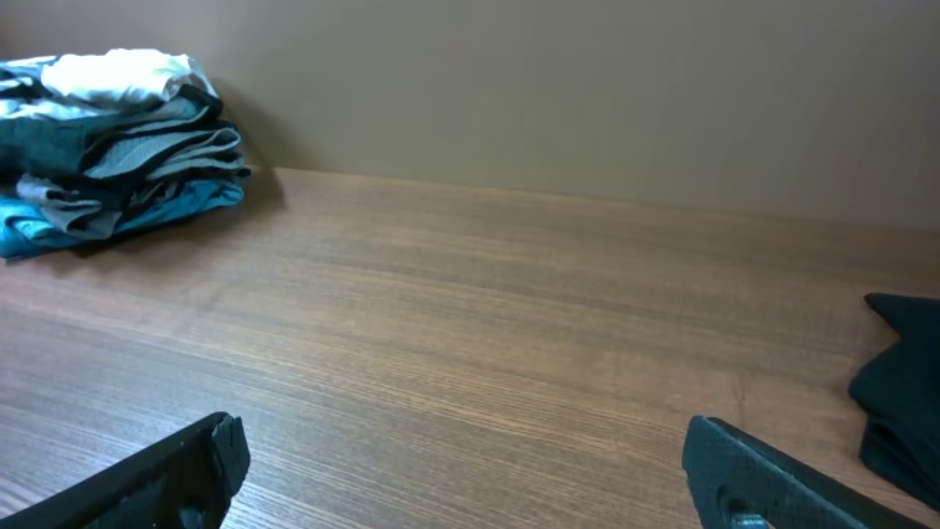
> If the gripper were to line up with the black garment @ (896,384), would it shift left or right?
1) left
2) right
2
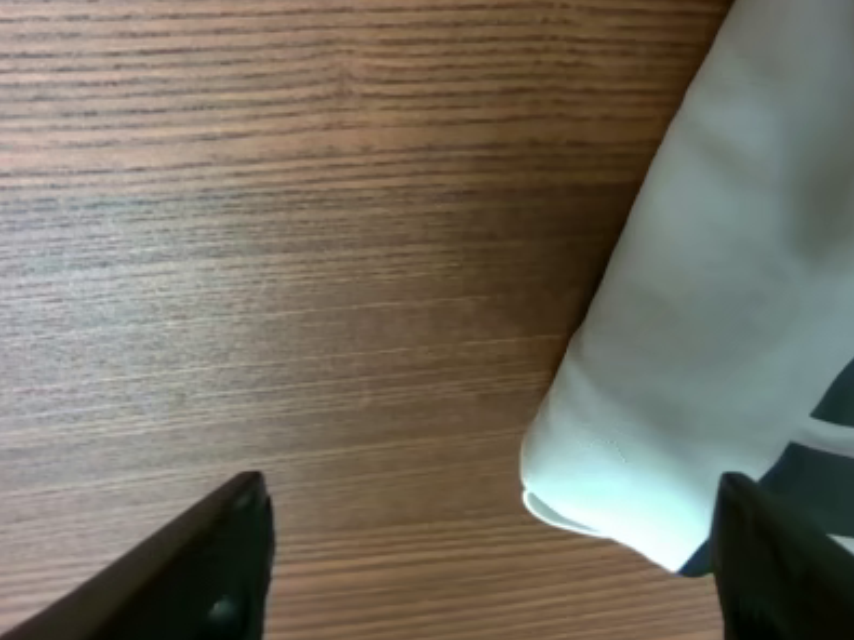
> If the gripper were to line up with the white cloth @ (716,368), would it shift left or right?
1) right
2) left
1
